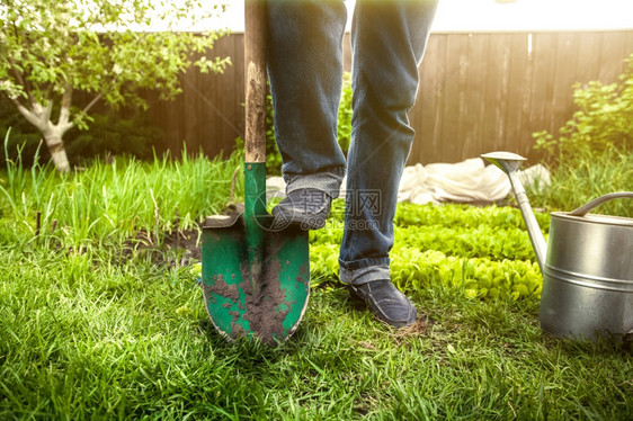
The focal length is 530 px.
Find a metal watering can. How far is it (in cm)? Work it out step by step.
Position in the image: (580, 265)
Edges: (522, 157), (616, 337)
Size in the image = √((616 - 522)² + (337 - 157)²) = 203 px
True size ≈ 42.6 cm
Distance = focal length × true size / size in the image = 530 × 42.6 / 203 = 111.2 cm
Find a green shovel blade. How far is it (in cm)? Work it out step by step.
Position in the image: (253, 274)
Edges: (247, 175), (267, 341)
Size in the image = √((267 - 247)² + (341 - 175)²) = 167 px
True size ≈ 33.7 cm
Distance = focal length × true size / size in the image = 530 × 33.7 / 167 = 107.0 cm
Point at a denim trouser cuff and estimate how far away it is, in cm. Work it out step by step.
Position in the image: (315, 182)
Edges: (286, 182), (340, 182)
Size in the image = 340 - 286 = 54 px
True size ≈ 11.8 cm
Distance = focal length × true size / size in the image = 530 × 11.8 / 54 = 115.8 cm
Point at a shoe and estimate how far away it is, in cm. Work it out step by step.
Position in the image: (385, 302)
Edges: (349, 285), (415, 321)
Size in the image = √((415 - 349)² + (321 - 285)²) = 75 px
True size ≈ 17.2 cm
Distance = focal length × true size / size in the image = 530 × 17.2 / 75 = 121.5 cm
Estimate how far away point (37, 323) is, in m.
1.020
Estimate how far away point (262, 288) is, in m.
1.076
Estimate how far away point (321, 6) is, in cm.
108.3
